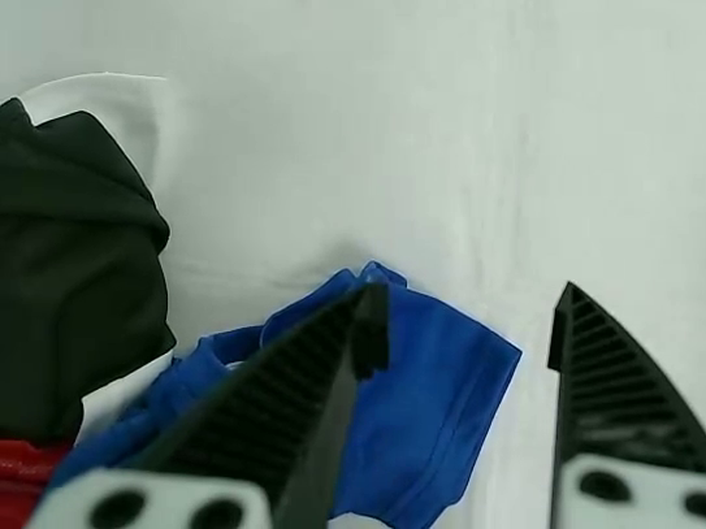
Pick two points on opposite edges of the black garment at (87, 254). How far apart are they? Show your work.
Real size ≈ 12.0 cm
Endpoints: (87, 113), (87, 393)
Size in pixels = 393 - 113 = 280 px
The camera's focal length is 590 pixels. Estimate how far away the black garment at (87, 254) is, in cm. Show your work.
Depth = focal length · real size / size in pixels = 590 · 12.0 / 280 = 25.3 cm
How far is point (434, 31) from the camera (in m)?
0.289
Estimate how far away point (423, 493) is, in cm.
26.5
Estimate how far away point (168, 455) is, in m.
0.084
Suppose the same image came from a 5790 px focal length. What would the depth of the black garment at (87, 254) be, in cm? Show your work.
Depth = focal length · real size / size in pixels = 5790 · 12.0 / 280 = 248.1 cm
